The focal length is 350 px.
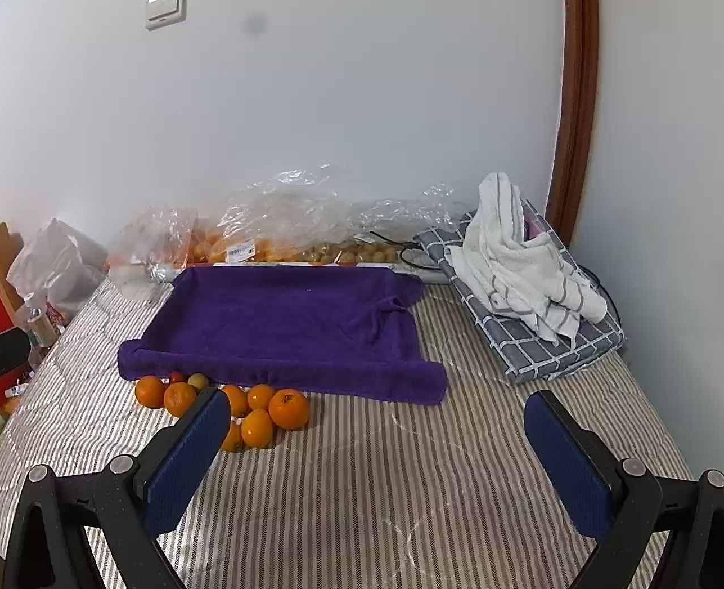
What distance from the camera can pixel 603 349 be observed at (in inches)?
15.69

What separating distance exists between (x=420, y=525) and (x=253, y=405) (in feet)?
0.662

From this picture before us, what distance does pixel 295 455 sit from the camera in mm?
307

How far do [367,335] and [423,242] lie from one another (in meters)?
0.201

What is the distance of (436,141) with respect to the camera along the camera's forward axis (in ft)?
1.945

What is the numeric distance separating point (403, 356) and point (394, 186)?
377mm

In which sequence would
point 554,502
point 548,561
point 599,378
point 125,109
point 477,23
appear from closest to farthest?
point 548,561
point 554,502
point 599,378
point 477,23
point 125,109

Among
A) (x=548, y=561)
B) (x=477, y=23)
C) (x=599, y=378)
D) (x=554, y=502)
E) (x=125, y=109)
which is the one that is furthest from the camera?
(x=125, y=109)

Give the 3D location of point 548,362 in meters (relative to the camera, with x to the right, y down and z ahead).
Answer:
(0.224, 0.083, 0.370)

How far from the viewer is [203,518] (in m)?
0.239

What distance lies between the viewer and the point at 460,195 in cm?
57.8

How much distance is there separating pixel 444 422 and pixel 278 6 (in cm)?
68.4

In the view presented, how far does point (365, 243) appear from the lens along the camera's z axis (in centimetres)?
59.7

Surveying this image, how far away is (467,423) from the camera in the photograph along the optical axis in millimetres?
334

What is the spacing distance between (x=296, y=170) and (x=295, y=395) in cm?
40.0

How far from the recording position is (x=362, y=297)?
0.507 metres

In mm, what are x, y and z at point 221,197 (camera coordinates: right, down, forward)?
(-278, -189, 629)

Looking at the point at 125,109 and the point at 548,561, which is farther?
the point at 125,109

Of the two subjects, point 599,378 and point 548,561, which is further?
point 599,378

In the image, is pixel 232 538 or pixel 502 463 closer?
pixel 232 538

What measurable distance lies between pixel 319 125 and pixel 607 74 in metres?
0.559

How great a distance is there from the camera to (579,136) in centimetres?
53.6

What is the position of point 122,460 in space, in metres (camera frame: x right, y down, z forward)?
(-0.062, 0.042, 0.066)
